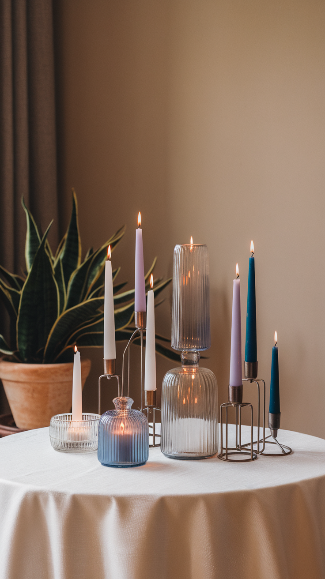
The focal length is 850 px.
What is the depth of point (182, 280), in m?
1.515
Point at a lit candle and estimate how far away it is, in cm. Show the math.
Position in the image: (236, 335)
Edges: (234, 385), (237, 263)
Size in the image = √((237 - 234)² + (385 - 263)²) = 122 px
Physical size ≈ 20.5 cm
Depth = focal length · physical size / size in the image = 850 · 20.5 / 122 = 142.8 cm
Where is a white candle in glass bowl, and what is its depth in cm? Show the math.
Position in the image: (77, 387)
Edges: (76, 345), (77, 419)
Size in the image = √((77 - 76)² + (419 - 345)²) = 74 px
Physical size ≈ 13.5 cm
Depth = focal length · physical size / size in the image = 850 · 13.5 / 74 = 155.1 cm
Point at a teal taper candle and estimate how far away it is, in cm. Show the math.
Position in the image: (251, 313)
Edges: (251, 361), (252, 241)
Size in the image = √((252 - 251)² + (361 - 241)²) = 120 px
Physical size ≈ 20.6 cm
Depth = focal length · physical size / size in the image = 850 · 20.6 / 120 = 145.9 cm
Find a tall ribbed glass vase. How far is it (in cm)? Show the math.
Position in the image: (190, 377)
Edges: (189, 457), (190, 244)
Size in the image = √((190 - 189)² + (457 - 244)²) = 213 px
Physical size ≈ 37.4 cm
Depth = focal length · physical size / size in the image = 850 · 37.4 / 213 = 149.2 cm
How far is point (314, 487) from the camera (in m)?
1.341
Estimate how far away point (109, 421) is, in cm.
142.4
